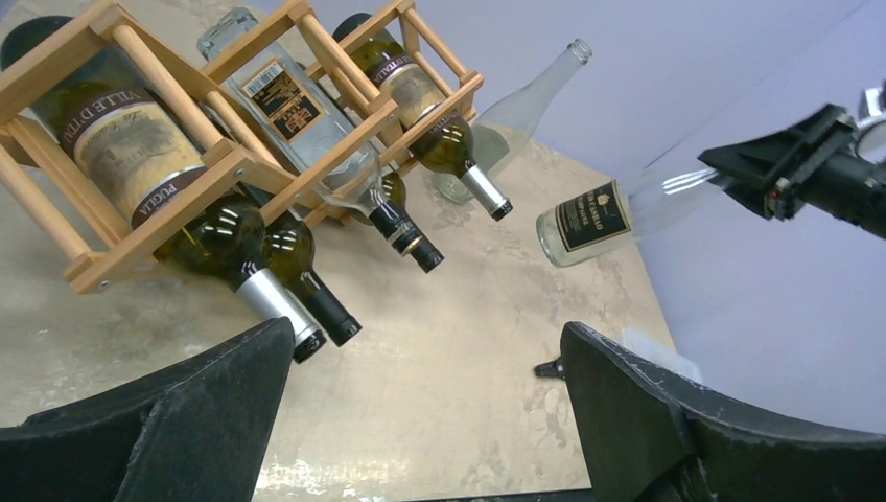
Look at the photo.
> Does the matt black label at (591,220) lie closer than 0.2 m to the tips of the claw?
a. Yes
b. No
b
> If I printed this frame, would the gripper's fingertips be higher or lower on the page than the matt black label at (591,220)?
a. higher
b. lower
b
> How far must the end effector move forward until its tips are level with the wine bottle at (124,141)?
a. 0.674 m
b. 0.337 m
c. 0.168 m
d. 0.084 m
c
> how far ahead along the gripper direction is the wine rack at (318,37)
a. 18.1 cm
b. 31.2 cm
b
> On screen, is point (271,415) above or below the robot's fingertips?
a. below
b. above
a
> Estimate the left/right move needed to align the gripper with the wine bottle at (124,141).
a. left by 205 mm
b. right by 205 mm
a
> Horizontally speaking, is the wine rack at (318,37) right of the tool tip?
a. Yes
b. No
b
